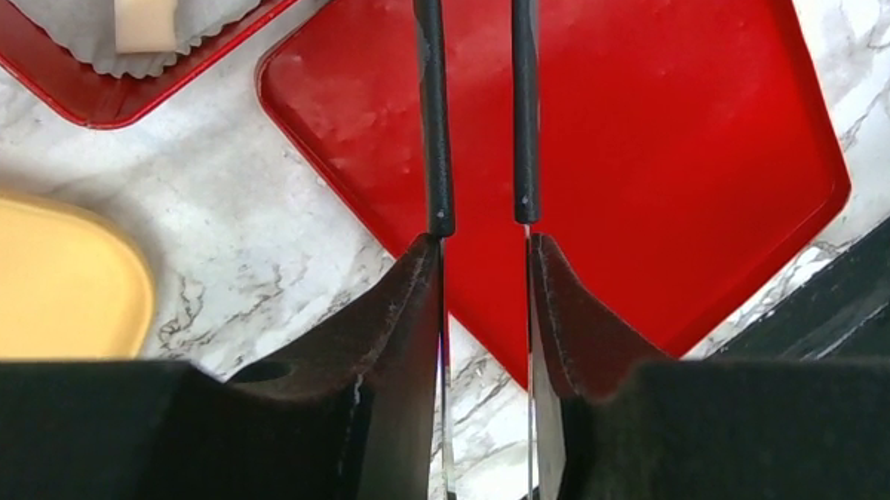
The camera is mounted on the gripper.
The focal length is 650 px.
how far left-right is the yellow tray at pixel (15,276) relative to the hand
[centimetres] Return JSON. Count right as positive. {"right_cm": -15.4}
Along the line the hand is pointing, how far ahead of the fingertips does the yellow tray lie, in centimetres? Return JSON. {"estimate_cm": 2.4}
